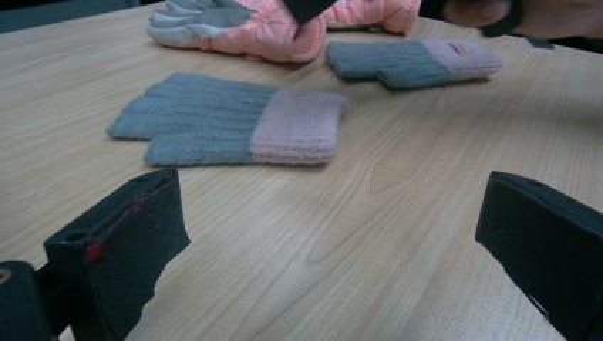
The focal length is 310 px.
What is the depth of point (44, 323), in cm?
4.9
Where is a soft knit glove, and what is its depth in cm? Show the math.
Pixel: (214, 121)
Edge pixels: (115, 119), (337, 119)
Size in pixels = 337 - 115 = 222 px
True size ~ 15.5 cm
Depth = focal length * true size / size in pixels = 310 * 15.5 / 222 = 21.6 cm
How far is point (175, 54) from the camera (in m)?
0.329
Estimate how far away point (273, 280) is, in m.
0.134
